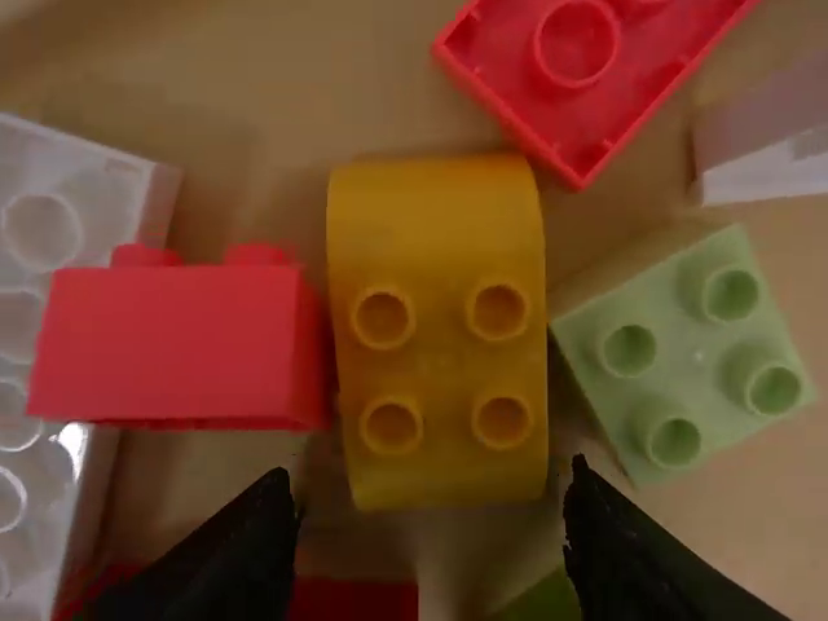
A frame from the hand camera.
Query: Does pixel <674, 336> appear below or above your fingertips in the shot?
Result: above
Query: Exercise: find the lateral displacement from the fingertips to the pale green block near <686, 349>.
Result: right: 3.9 cm
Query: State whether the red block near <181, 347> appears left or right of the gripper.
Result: left
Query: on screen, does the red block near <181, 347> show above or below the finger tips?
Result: above
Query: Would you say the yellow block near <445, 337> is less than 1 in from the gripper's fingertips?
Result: no
